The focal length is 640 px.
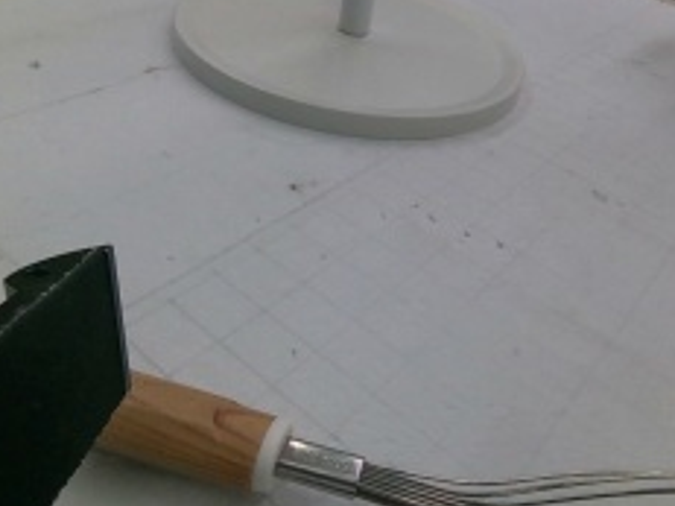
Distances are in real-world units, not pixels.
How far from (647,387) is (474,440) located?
0.229 feet

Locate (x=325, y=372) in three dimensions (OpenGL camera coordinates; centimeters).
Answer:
(-0.3, -3.7, -19.7)

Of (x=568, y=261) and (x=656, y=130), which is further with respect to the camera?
(x=656, y=130)

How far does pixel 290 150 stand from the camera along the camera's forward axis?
28.9 cm

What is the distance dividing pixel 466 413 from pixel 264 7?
28.9 centimetres

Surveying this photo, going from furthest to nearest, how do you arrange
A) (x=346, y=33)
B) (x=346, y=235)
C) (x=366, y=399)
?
(x=346, y=33)
(x=346, y=235)
(x=366, y=399)

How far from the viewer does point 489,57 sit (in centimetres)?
38.5

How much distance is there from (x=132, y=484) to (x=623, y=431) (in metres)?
0.145

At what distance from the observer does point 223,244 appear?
9.25 inches

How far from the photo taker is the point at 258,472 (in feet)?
0.487

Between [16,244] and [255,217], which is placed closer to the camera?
[16,244]

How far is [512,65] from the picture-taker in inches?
14.93

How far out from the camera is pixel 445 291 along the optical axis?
0.233 metres

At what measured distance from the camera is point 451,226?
0.263m

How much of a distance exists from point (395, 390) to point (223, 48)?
0.219 m

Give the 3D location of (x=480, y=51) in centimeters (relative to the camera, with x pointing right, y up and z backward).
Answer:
(9.0, 12.6, -39.1)

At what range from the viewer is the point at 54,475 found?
0.242ft

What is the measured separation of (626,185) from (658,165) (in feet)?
0.124

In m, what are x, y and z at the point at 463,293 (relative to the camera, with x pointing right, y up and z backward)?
(0.046, -0.015, -0.232)

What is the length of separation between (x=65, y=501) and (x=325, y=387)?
0.074 meters

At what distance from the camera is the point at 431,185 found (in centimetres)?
28.4

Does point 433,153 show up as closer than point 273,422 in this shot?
No

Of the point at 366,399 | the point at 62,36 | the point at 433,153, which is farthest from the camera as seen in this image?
the point at 62,36
